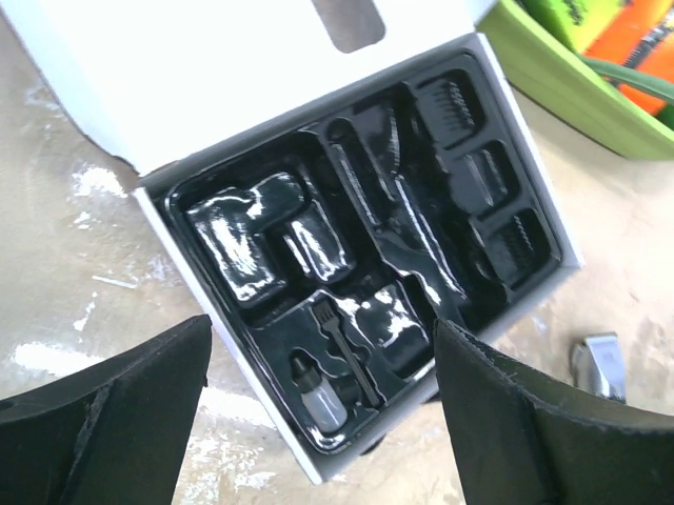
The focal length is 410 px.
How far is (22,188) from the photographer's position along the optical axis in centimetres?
24.9

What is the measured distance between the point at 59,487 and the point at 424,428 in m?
0.32

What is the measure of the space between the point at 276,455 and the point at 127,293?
157 mm

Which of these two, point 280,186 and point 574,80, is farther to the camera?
point 574,80

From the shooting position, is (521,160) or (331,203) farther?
(521,160)

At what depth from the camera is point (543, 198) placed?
1.091 feet

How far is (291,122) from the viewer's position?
0.26 meters

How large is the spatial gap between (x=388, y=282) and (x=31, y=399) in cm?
23.1

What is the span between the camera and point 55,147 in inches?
10.08

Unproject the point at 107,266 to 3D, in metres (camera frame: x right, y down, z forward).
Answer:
(-0.153, 0.007, 0.265)

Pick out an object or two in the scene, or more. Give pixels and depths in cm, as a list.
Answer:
- black moulded tray [263,253]: 29.2 cm

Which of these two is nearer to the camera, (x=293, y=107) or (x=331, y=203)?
(x=293, y=107)

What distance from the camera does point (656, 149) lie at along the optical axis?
0.39 metres

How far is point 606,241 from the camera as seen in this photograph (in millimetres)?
439

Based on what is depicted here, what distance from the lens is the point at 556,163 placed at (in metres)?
0.42

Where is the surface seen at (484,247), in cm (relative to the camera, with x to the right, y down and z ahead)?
(11.0, -0.6, 32.0)

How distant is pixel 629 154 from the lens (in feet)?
1.40

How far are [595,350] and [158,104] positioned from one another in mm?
418
